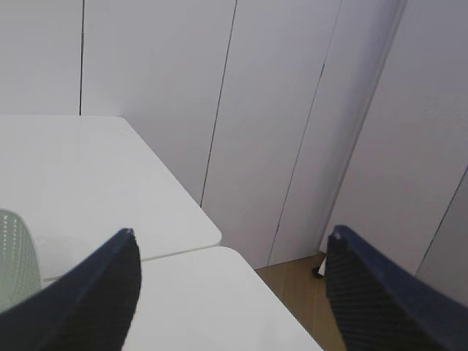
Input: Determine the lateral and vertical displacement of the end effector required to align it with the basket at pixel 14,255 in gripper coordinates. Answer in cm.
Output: Left: 22.0 centimetres; down: 16.8 centimetres
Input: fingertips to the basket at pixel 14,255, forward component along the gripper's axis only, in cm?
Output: 20.3 centimetres
